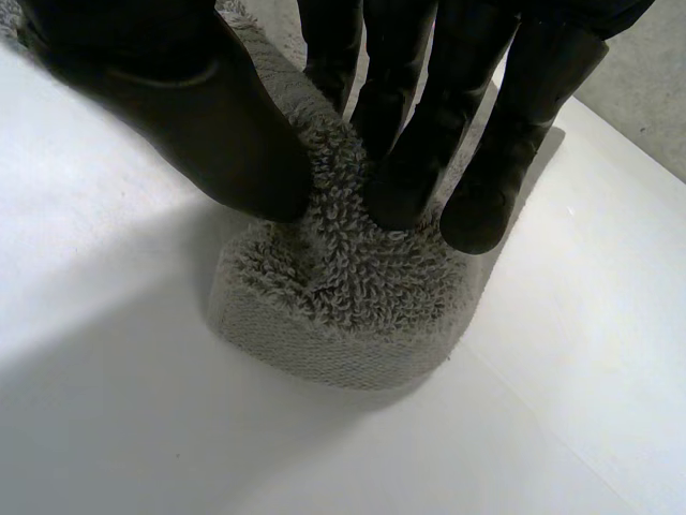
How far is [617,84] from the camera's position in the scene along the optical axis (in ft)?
1.76

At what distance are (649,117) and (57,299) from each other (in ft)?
2.16

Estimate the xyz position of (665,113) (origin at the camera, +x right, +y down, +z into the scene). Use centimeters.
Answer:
(40.7, -17.6, 52.3)

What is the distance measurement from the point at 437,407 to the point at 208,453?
0.07 metres

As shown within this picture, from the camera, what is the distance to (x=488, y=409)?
0.15 meters

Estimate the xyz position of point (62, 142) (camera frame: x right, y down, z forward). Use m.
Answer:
(-0.093, -0.037, 0.140)

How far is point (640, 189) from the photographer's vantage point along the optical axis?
16.09 inches

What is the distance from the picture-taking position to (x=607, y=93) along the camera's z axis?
54.8cm

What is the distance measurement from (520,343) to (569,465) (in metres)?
0.05

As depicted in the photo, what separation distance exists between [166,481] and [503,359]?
0.405ft

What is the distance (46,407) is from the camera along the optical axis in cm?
10.0

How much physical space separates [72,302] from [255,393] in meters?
0.06

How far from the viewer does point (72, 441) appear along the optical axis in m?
0.10

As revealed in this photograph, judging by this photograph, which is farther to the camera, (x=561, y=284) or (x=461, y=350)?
(x=561, y=284)

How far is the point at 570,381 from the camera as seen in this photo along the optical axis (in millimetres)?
175

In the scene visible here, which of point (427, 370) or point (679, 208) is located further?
point (679, 208)

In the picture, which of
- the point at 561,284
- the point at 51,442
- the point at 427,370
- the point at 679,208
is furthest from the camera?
the point at 679,208

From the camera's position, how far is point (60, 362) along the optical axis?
105 mm

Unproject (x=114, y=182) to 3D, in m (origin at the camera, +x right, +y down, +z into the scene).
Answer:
(-0.074, -0.023, 0.138)

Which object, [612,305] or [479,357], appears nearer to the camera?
[479,357]

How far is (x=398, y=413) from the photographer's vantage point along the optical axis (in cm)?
13.2

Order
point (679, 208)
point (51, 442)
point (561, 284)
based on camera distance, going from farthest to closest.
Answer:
point (679, 208)
point (561, 284)
point (51, 442)
